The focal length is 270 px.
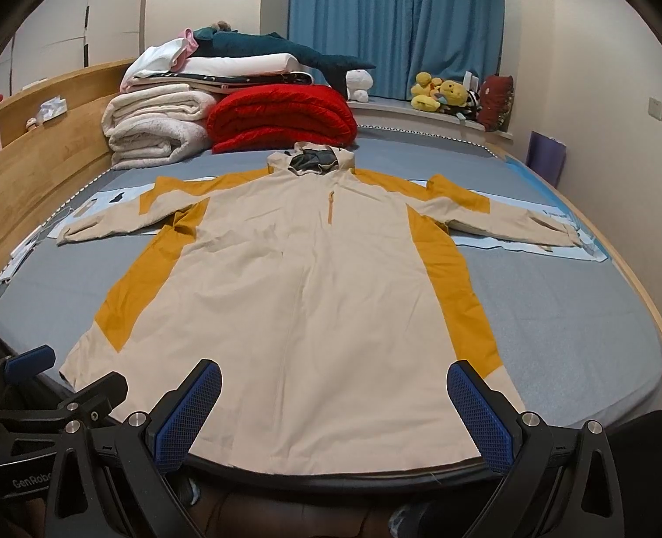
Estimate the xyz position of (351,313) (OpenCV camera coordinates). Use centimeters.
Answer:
(2.6, 5.7, 34.4)

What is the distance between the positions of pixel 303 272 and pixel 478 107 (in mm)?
1613

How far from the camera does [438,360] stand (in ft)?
0.960

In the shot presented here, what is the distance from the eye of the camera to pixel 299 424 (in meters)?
0.230

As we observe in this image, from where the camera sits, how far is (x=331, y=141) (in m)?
0.929

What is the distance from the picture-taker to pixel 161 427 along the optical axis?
5.9 centimetres

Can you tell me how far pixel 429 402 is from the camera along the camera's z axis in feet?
0.822

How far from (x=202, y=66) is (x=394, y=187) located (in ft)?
3.152

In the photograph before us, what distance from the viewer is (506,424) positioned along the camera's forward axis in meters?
0.059

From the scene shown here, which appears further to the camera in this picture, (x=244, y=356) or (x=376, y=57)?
(x=376, y=57)

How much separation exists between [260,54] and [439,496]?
1.388 metres

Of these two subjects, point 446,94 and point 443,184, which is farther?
point 446,94

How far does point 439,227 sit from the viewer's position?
529 millimetres

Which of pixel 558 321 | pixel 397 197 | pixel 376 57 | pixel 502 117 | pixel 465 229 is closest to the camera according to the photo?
pixel 558 321

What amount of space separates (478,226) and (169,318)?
632 millimetres

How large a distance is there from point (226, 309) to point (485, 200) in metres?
0.698

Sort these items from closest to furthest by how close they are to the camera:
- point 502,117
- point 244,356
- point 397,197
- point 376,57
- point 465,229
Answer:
point 244,356, point 465,229, point 397,197, point 502,117, point 376,57

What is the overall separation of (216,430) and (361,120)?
1.509 m

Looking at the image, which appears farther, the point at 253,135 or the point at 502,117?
the point at 502,117

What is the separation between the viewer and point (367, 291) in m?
0.378

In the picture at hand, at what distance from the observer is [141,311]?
0.335 metres

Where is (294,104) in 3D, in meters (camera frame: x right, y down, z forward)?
(-0.130, -0.580, 0.819)

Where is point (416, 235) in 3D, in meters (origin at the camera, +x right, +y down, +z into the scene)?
(0.167, -0.067, 0.509)
